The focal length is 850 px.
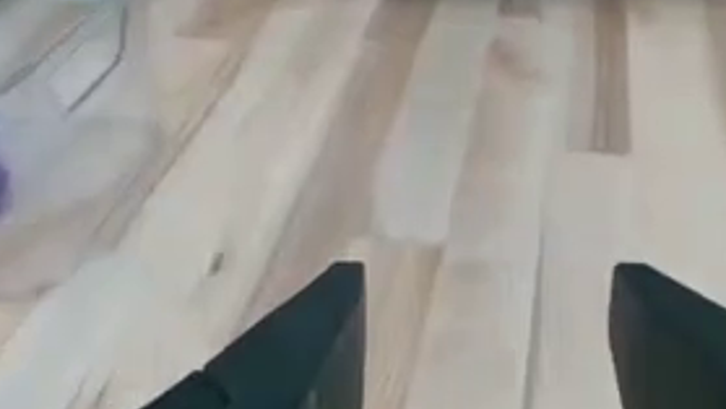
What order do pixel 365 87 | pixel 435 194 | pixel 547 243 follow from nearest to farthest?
pixel 547 243
pixel 435 194
pixel 365 87

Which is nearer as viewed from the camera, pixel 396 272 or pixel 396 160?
pixel 396 272

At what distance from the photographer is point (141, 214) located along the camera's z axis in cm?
44.7

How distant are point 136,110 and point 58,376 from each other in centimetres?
20.8

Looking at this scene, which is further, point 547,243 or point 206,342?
point 547,243

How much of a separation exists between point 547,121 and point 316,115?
13.7cm

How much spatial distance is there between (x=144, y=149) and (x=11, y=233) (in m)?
0.086

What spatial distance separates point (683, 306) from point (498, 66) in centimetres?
46.0

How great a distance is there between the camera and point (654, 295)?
9.3 cm

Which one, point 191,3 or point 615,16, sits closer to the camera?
point 615,16

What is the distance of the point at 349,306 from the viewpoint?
0.304ft

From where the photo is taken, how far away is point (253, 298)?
39.1 cm

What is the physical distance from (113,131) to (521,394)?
0.302m

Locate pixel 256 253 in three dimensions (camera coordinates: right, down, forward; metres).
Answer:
(-0.051, 0.023, 0.414)

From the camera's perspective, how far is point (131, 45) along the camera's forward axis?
599 mm

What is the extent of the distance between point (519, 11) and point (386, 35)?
0.324ft

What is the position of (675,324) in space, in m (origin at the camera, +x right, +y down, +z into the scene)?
(0.032, 0.012, 0.085)

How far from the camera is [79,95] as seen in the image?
0.551 m

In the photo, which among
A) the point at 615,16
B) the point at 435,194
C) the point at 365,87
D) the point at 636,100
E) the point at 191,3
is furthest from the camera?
the point at 191,3

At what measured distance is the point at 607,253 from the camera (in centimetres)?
39.0

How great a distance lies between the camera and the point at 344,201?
43.9cm

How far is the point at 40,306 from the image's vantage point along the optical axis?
0.400 m

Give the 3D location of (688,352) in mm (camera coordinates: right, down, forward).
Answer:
(32, 14, 81)
